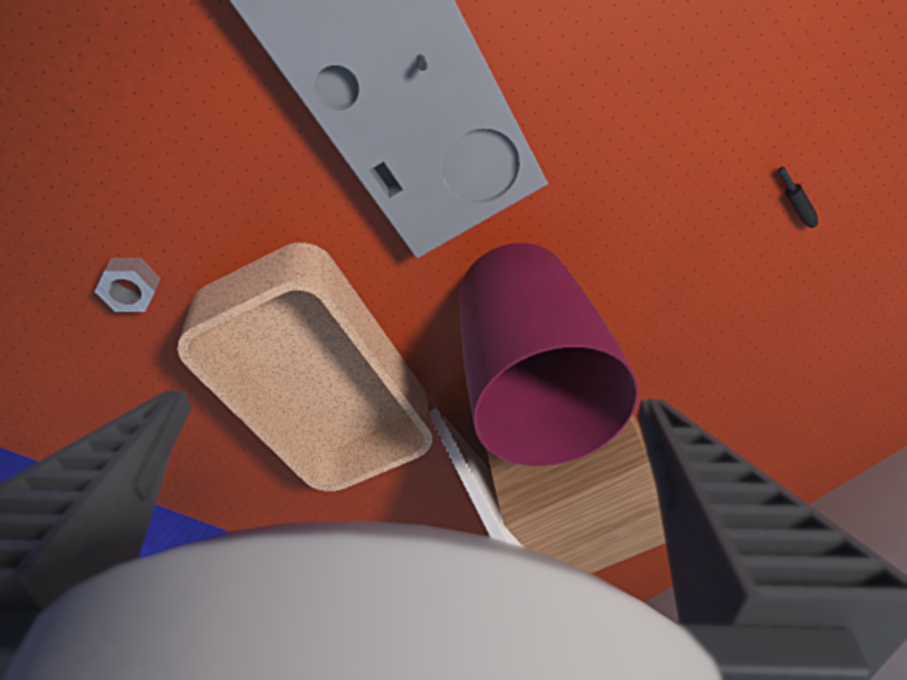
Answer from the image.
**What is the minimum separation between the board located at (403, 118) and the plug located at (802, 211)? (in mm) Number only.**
135

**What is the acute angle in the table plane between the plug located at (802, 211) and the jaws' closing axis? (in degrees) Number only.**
48

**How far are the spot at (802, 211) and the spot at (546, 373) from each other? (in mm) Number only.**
174

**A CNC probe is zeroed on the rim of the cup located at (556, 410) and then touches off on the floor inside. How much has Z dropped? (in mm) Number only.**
97

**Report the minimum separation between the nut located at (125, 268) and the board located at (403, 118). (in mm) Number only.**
127

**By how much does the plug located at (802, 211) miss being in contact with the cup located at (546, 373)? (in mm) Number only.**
126

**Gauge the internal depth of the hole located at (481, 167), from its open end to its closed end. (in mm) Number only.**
4

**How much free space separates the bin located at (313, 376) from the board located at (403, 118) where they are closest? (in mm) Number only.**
44

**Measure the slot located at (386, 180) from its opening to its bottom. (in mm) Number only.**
12

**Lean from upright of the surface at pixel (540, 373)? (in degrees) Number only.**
5

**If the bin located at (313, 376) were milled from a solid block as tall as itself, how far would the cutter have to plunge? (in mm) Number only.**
34

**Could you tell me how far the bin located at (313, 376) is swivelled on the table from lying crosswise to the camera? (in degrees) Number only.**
65

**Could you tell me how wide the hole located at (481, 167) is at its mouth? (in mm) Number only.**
39

